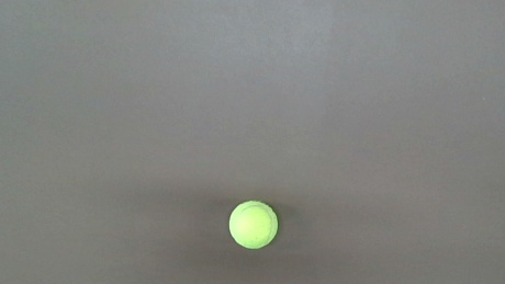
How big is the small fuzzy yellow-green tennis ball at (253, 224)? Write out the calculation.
Physical size ~ 6.3 cm
Edges: (229, 224), (277, 224)
Size in the image = 277 - 229 = 48 px
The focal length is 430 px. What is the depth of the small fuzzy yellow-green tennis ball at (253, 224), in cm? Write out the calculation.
Distance = focal length * physical size / size in the image = 430 * 6.3 / 48 = 56.4 cm
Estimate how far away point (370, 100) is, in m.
0.58
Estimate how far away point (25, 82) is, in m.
0.58
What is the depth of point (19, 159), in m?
0.60
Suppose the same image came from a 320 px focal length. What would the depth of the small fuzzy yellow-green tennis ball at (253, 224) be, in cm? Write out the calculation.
Distance = focal length * physical size / size in the image = 320 * 6.3 / 48 = 42.0 cm
